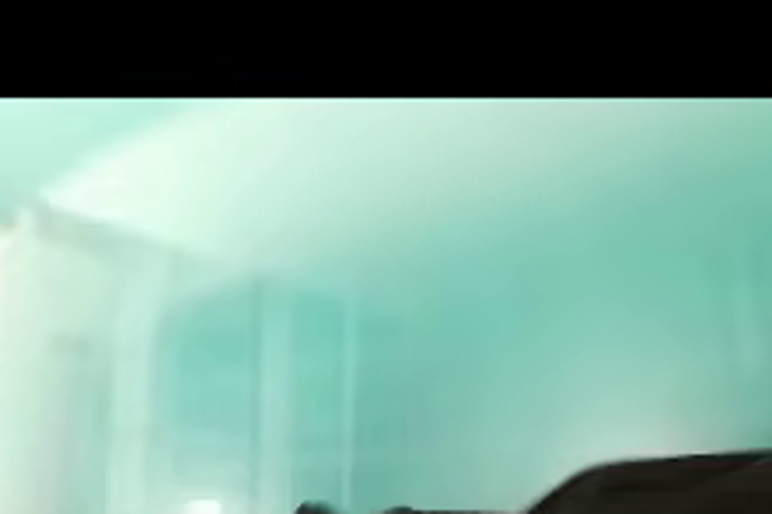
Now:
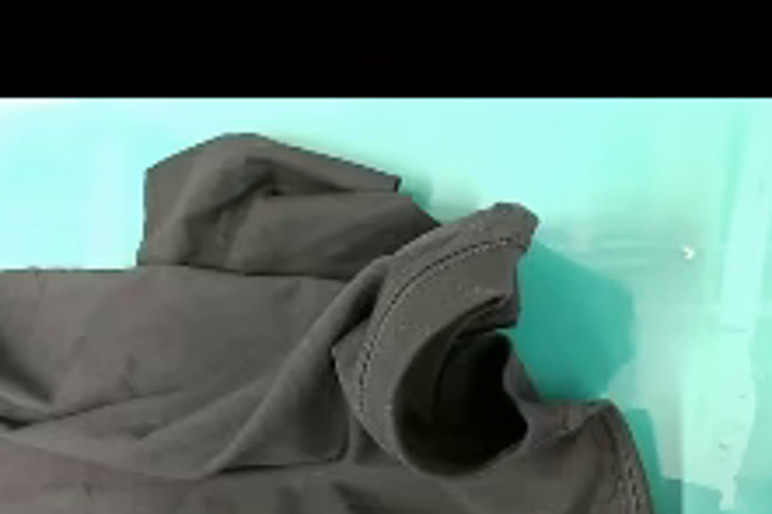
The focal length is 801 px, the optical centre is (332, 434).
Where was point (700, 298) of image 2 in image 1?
out of view
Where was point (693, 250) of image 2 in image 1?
out of view
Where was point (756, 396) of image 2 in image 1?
out of view
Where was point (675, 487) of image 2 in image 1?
out of view
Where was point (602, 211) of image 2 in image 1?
out of view
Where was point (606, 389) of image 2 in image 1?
out of view
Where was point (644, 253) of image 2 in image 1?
out of view
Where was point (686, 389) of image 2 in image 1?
out of view
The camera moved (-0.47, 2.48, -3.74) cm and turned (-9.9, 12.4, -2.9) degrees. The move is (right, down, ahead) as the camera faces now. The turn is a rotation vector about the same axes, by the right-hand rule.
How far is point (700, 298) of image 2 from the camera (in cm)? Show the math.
Same point in image 1: out of view, so can't triangulate
Depth by eye ≈ 34.1 cm
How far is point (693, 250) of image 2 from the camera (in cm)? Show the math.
Same point in image 1: out of view, so can't triangulate
Depth by eye ≈ 34.2 cm
